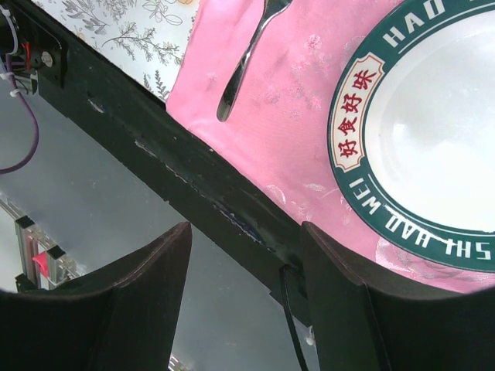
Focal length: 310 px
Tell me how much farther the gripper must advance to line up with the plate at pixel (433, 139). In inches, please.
About 3.4 inches along the axis.
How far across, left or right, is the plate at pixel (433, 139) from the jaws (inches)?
I'd say 5.3 inches to the right.
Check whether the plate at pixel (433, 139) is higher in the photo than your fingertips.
Yes.
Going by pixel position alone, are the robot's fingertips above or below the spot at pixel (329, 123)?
In the 2D image, the robot's fingertips are below the spot at pixel (329, 123).
